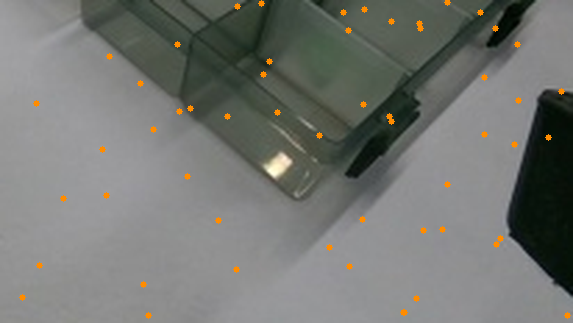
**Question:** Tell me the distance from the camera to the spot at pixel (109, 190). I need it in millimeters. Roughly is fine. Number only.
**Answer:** 212

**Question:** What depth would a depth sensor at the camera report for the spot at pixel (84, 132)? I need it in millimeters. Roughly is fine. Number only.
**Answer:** 223

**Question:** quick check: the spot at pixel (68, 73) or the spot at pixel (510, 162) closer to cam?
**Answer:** spot at pixel (68, 73)

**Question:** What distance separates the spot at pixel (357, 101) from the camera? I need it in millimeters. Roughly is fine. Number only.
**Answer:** 248

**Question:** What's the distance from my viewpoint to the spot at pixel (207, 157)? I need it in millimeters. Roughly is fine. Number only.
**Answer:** 233

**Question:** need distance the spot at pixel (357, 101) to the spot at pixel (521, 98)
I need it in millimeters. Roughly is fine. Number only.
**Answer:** 96

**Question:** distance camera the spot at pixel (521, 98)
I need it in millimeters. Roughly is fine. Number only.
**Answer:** 302

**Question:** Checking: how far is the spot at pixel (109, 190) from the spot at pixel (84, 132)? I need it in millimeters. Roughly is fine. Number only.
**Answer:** 28

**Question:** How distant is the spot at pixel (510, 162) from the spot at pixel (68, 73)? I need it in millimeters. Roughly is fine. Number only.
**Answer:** 190

